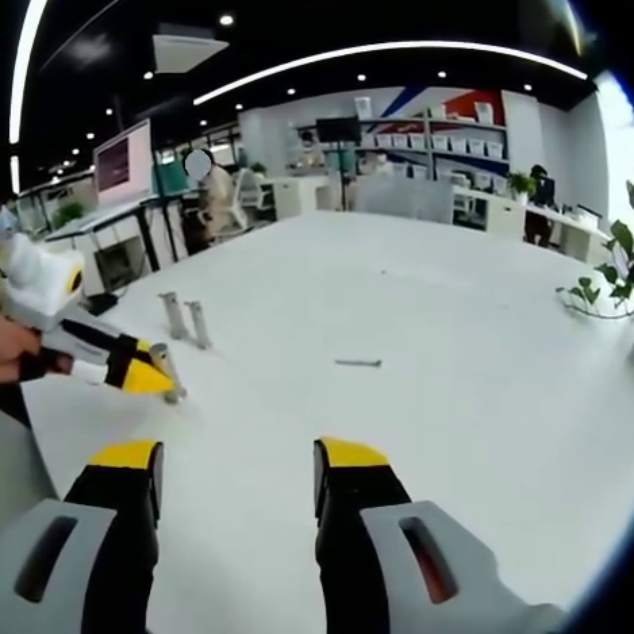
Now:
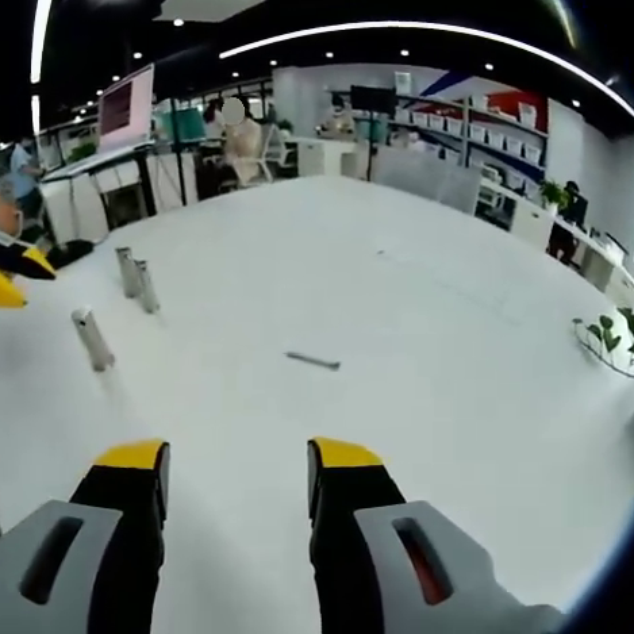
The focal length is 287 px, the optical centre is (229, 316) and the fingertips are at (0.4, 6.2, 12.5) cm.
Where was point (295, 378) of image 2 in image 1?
[344, 381]
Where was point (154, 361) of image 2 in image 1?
[224, 387]
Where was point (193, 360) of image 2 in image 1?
[259, 380]
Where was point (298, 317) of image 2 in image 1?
[333, 332]
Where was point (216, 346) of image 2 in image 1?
[275, 366]
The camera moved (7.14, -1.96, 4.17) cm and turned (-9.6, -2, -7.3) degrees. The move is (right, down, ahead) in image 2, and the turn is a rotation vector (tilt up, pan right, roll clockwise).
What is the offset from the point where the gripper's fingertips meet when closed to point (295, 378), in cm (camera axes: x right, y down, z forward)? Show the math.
Match in image 1: (344, 381)
Lens distortion: too large to triangulate
Estimated depth ≈ 23.8 cm
Right of the camera ≈ 5.6 cm
Down from the camera ≈ 5.3 cm
From the fingertips = (right, down, depth) - fingertips = (5.6, 5.3, 23.8) - (0.4, 6.2, 12.5) = (5.2, -0.9, 11.3) cm
Between the fingers? no
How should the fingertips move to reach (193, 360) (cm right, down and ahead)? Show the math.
Match in image 1: (259, 380)
Lens distortion: small
Without the rotation = (259, 380) rotated by (9.6, 2, 7.3) degrees = (263, 335)
Disparity in x = 263 - 193 = 70 px
Pixels from centre = 263 - 229 = 34 px
Depth = (focal length × move right - pixels from centre × move ahead) / disparity = (287 × 7.14 - 34 × 4.17) / 70 = (2049.18 - 141.78) / 70 = 1907.4 / 70 = 27.2 cm
Right of the camera = (x - centre x) × depth / focal length = (193 - 229) × 27.2 / 287 = -3.4 cm
Down from the camera = (y - centre y) × depth / focal length = (360 - 316) × 27.2 / 287 = 4.2 cm
From the fingertips = (right, down, depth) - fingertips = (-3.4, 4.2, 27.2) - (0.4, 6.2, 12.5) = (-3.8, -2.0, 14.7) cm
Between the fingers? no
